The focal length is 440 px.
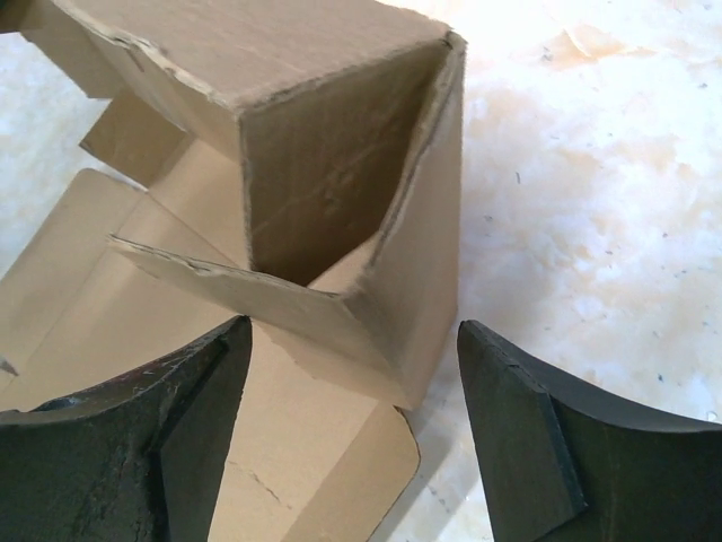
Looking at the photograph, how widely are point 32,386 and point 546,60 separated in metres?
0.44

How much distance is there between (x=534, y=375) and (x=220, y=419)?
81 millimetres

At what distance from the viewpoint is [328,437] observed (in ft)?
0.86

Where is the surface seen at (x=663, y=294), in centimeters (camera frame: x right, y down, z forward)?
(15.8, 1.0, 22.8)

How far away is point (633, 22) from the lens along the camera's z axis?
0.871 feet

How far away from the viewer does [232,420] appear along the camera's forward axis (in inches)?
5.20

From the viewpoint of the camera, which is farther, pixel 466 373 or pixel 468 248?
pixel 468 248

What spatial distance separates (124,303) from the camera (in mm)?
334

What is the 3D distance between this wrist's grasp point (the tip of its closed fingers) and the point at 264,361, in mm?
154

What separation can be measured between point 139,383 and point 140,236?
11.45 inches

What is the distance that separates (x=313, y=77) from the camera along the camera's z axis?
8.1 cm

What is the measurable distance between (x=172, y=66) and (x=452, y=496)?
0.774 ft

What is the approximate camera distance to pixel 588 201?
9.83 inches

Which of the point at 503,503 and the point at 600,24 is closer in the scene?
the point at 503,503

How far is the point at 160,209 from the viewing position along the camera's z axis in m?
0.34

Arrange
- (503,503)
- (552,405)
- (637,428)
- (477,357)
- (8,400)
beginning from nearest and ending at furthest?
1. (637,428)
2. (552,405)
3. (503,503)
4. (477,357)
5. (8,400)

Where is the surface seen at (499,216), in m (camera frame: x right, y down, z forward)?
(0.082, -0.035, 0.263)

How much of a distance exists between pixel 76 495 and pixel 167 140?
33.4 centimetres

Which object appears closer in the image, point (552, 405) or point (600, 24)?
point (552, 405)

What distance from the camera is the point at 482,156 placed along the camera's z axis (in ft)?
0.90

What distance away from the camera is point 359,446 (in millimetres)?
257

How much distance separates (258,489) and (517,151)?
0.852ft

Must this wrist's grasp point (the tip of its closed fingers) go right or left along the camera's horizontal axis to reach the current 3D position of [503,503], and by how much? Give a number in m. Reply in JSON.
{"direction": "right", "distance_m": 0.038}

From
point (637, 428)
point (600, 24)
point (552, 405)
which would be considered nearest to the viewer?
point (637, 428)

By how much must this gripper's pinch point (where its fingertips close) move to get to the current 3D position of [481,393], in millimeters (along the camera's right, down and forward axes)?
(37, 13, -25)

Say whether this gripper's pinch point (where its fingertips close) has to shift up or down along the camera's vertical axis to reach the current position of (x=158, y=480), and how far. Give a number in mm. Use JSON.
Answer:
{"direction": "down", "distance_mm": 19}

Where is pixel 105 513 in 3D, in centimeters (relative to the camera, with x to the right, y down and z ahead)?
(-3.9, 3.7, 6.8)
